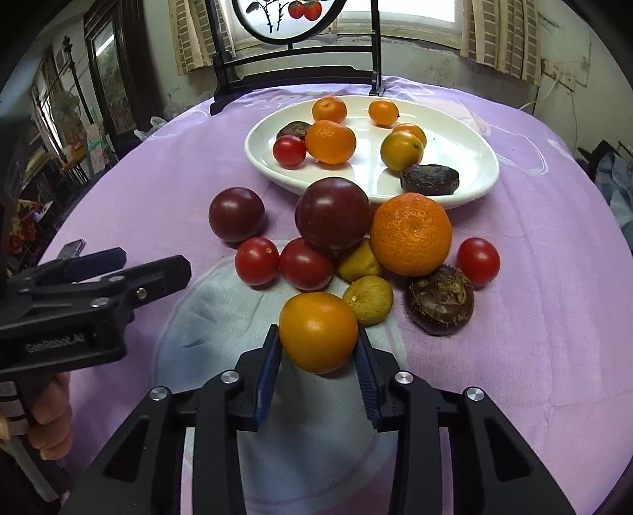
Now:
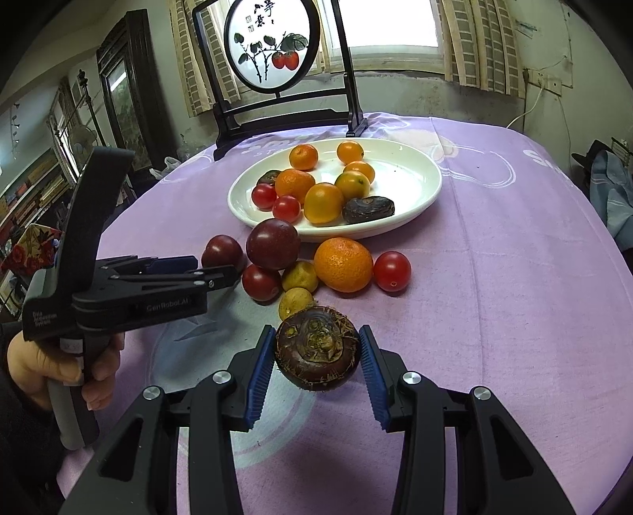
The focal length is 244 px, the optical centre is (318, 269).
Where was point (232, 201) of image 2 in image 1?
[251, 152]
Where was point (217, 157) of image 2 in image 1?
[213, 112]
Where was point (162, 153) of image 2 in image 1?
[147, 114]
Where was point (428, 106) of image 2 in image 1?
[437, 78]
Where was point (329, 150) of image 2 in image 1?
[358, 107]
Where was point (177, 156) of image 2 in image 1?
[164, 116]
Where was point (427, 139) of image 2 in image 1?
[457, 111]
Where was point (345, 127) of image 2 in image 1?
[365, 86]
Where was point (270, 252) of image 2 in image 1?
[341, 224]
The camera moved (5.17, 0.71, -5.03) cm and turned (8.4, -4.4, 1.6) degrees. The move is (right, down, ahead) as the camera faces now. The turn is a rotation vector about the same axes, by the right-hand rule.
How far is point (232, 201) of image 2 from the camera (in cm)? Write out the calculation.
Match in image 1: (251, 152)
Lens distortion: too large to triangulate
Depth: about 25.5 cm
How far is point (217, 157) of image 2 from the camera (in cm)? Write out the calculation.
Match in image 1: (213, 112)
Lens distortion: too large to triangulate
Depth: about 53.3 cm
